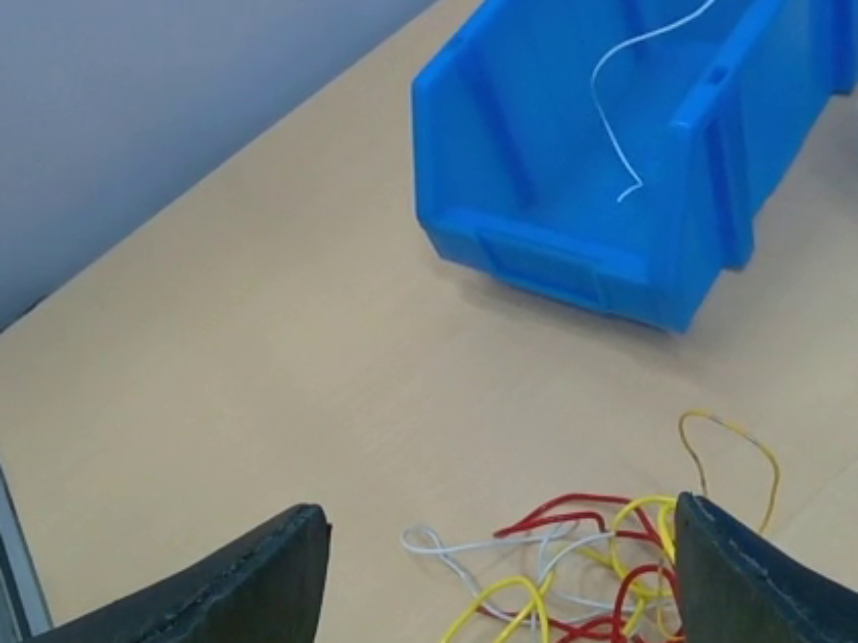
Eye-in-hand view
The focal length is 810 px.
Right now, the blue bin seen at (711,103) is 22.8 cm from the gripper tips.
